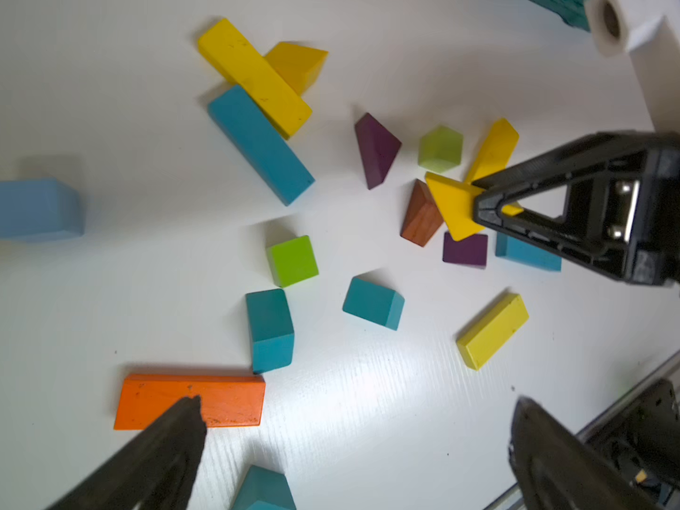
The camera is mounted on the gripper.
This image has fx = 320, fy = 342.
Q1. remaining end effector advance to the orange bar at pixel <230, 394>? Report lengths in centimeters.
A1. 8.8 cm.

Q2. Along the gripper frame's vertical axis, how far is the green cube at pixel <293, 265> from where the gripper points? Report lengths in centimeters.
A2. Down 3.4 cm.

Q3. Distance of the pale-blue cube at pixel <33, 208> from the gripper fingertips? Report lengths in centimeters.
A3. 20.7 cm.

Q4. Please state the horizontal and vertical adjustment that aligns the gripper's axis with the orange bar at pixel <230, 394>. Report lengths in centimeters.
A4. Left 8.8 cm, down 10.5 cm.

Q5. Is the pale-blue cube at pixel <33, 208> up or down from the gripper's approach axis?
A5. Up.

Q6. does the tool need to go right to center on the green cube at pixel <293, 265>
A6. Nope.

